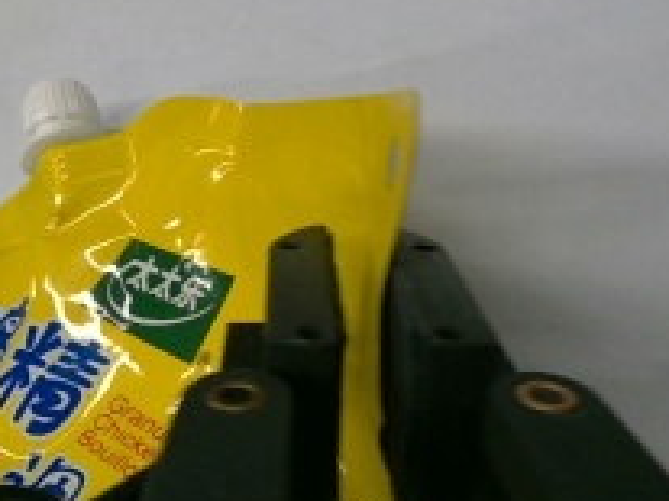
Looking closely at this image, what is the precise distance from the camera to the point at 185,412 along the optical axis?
67mm

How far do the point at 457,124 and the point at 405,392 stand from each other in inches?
2.71

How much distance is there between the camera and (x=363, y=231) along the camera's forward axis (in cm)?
10.3

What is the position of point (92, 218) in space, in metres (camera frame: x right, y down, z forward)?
(-0.051, -0.007, 0.146)

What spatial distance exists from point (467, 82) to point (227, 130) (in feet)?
0.16

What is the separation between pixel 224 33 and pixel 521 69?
0.09 meters

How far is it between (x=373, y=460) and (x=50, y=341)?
0.242 ft

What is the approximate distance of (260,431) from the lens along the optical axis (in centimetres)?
6.5

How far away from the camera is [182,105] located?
0.15m

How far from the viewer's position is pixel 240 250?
122 mm

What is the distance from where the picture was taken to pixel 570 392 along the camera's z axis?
71 mm

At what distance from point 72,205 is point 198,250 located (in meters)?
0.04

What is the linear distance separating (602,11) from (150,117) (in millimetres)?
94

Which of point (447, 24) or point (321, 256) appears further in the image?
point (447, 24)

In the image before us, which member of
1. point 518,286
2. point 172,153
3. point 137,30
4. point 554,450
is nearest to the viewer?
point 554,450

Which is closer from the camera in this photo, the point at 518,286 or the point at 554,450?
the point at 554,450

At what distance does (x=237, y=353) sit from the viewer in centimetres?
8.6

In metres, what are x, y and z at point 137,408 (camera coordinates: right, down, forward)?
(-0.032, 0.026, 0.113)

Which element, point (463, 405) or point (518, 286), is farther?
point (518, 286)

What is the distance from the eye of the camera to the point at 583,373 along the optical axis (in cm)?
10.3

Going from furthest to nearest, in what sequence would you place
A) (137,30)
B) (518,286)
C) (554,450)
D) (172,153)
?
(137,30), (172,153), (518,286), (554,450)

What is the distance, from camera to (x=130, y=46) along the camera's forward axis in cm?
20.5

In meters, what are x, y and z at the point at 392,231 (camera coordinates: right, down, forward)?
(0.008, -0.003, 0.099)
